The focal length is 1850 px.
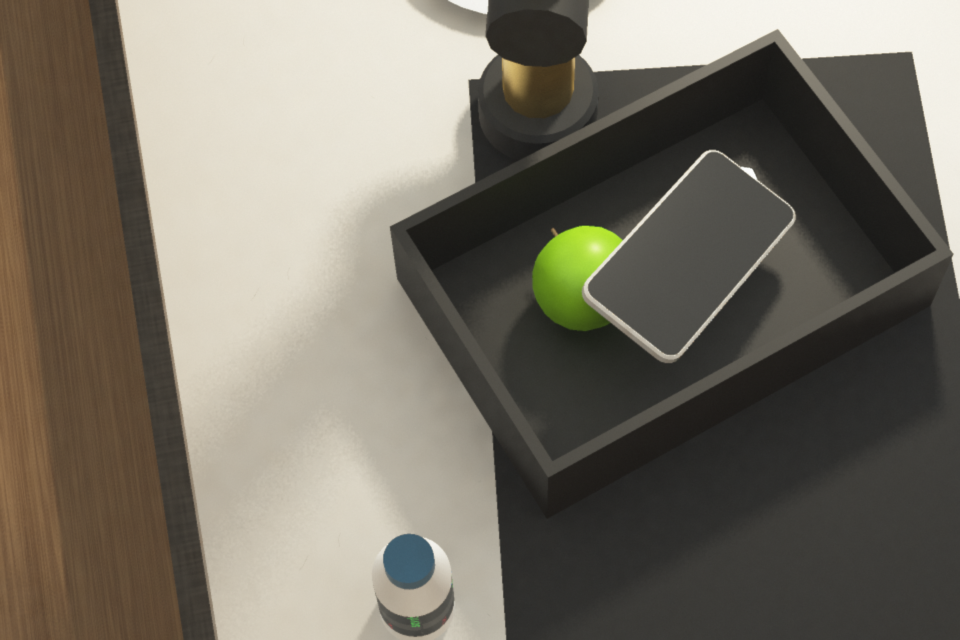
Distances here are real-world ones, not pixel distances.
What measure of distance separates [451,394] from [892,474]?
0.29m

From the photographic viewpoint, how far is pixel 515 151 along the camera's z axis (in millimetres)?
1286

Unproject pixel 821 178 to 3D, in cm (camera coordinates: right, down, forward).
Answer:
(23.7, -9.8, 128.5)

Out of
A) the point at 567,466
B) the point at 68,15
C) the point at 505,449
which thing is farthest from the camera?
the point at 68,15

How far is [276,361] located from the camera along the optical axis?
4.062 feet

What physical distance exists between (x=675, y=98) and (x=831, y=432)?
0.804 ft

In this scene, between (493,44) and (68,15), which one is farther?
(68,15)

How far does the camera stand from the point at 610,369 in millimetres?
1226

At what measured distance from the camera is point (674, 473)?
1197mm

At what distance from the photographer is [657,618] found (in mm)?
1155

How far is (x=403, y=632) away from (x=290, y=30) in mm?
468

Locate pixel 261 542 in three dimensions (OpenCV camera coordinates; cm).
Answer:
(-14.0, 14.2, 118.3)

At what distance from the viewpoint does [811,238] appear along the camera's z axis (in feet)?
4.15

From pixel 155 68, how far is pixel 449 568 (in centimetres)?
46.2

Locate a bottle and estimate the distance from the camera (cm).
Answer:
(414,588), 108.0 cm

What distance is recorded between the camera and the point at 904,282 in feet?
3.84

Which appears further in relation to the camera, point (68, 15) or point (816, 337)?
point (68, 15)

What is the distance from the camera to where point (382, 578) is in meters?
1.09
